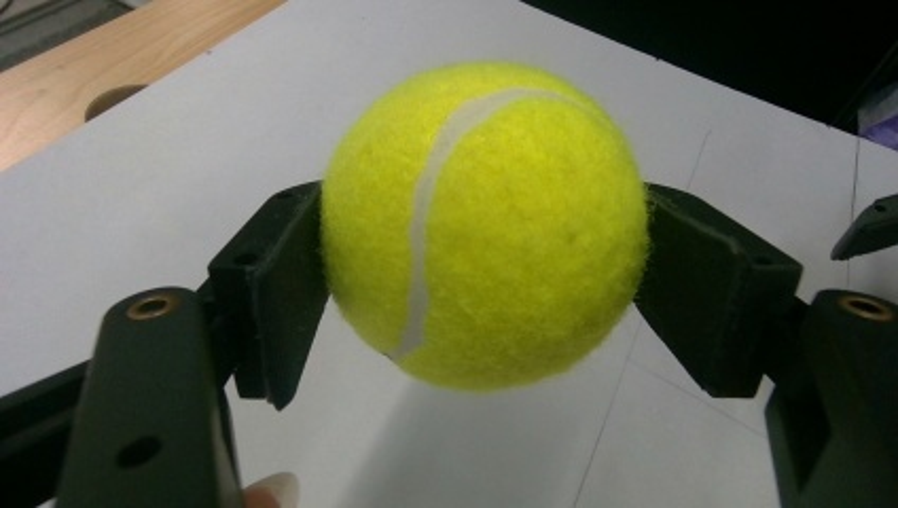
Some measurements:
How wide is the ball seen at (488,223), for grasping purposes? Measure in metres.
Answer: 0.064 m.
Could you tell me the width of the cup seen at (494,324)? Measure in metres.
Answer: Not found.
